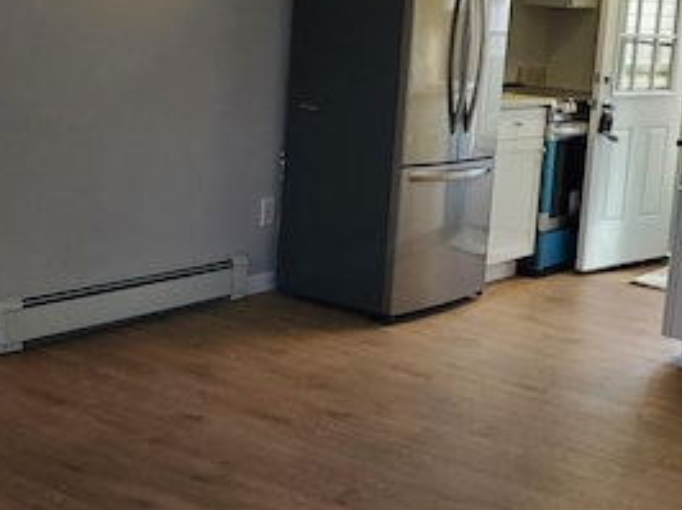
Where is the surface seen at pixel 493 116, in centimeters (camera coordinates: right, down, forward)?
(71, -64, 518)

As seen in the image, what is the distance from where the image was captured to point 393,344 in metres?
4.64

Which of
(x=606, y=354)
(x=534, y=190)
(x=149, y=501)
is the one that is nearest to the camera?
(x=149, y=501)

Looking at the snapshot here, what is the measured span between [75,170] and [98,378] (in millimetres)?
822

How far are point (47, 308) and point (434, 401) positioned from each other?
1499 mm

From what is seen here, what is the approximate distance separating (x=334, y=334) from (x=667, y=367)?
4.47 ft

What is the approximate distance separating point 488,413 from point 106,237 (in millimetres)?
1673

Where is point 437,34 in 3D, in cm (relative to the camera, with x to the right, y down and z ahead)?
(41, -94, 472)

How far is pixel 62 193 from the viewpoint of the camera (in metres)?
4.34

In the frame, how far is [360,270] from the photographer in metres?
4.94

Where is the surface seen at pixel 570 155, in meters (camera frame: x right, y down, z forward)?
(1.22, -0.53, 5.91)

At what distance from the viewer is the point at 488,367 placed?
4.43m

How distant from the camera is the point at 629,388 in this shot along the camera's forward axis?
14.0ft

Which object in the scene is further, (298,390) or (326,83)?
(326,83)

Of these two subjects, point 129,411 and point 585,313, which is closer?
point 129,411

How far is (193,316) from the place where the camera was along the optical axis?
485 centimetres

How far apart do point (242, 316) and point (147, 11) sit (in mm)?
1338

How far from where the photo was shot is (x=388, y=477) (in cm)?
339

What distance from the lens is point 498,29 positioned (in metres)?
5.07

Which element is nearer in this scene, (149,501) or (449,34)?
(149,501)

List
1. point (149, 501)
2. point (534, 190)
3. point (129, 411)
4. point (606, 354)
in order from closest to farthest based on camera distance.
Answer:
point (149, 501), point (129, 411), point (606, 354), point (534, 190)

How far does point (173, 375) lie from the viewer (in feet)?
13.6

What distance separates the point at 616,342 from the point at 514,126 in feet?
4.09
